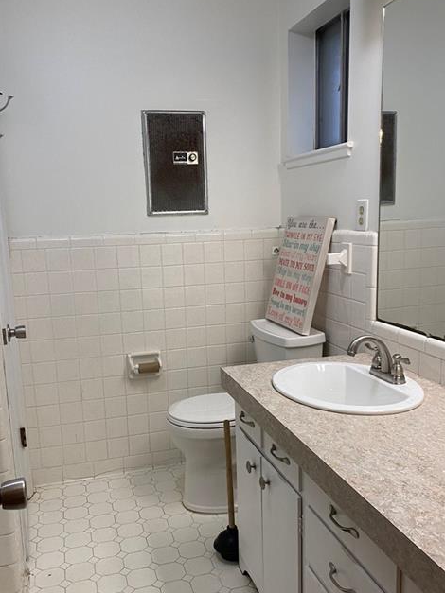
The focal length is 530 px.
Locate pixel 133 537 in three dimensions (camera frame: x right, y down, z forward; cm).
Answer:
(-38, 104, 223)

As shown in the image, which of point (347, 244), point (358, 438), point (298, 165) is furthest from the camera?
point (298, 165)

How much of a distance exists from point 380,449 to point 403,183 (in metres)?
1.02

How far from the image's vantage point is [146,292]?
8.90ft

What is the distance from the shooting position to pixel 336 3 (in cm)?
236

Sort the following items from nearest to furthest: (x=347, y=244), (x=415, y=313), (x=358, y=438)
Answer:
(x=358, y=438) < (x=415, y=313) < (x=347, y=244)

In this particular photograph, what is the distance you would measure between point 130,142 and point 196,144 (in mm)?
335

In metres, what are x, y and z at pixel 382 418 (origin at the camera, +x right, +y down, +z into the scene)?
(0.42, 0.32, 1.39)

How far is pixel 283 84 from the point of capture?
2.77 meters

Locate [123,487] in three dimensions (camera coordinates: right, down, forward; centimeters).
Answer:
(-50, 97, 264)

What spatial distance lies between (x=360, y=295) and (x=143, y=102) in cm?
141

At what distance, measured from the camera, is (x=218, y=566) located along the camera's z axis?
203 cm

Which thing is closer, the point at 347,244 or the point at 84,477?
the point at 347,244

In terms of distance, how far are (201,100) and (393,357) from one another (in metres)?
1.69

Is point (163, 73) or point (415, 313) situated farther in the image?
point (163, 73)

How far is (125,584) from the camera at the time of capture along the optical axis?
1.95 m

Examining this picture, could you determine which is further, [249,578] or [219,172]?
[219,172]

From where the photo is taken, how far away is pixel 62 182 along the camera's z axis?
2543 millimetres

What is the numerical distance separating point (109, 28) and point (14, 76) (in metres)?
0.50

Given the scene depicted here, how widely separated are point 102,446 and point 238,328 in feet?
3.14

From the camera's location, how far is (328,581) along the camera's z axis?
1238mm

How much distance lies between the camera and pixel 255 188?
9.30 ft

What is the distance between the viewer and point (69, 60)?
8.22ft
